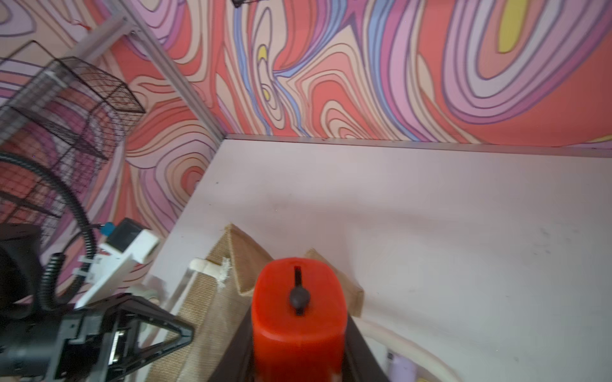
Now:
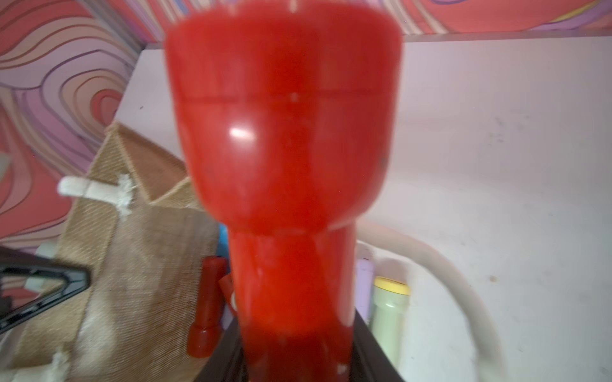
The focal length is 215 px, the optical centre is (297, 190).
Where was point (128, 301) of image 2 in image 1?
[209, 359]
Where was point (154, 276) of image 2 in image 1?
[227, 340]
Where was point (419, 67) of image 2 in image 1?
[455, 171]
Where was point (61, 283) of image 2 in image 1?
[177, 335]
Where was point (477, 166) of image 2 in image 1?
[523, 271]
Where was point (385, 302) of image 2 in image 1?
out of view
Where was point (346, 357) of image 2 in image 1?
moved
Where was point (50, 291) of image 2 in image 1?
[170, 340]
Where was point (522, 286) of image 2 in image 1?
out of view
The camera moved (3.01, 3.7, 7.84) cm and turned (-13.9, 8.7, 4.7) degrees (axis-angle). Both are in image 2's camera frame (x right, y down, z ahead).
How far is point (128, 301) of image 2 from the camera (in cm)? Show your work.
Match in image 1: (209, 359)
Lens distortion: small, but non-square pixels can throw off triangulation
Depth by eye ≈ 21.6 cm
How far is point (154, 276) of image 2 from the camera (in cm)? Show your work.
Match in image 1: (227, 340)
Lens distortion: small, but non-square pixels can throw off triangulation
Depth by eye ≈ 24.1 cm
